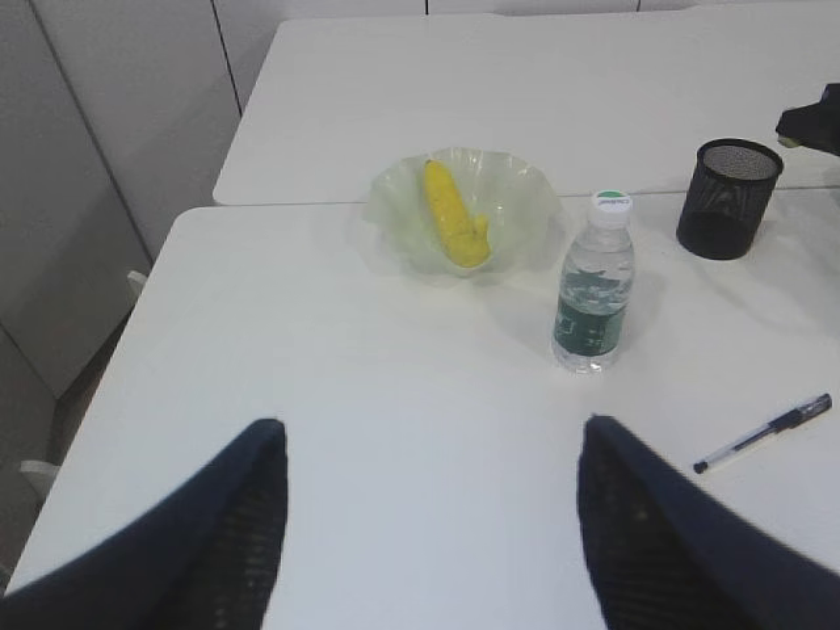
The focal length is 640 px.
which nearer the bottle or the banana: The bottle
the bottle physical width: 56 millimeters
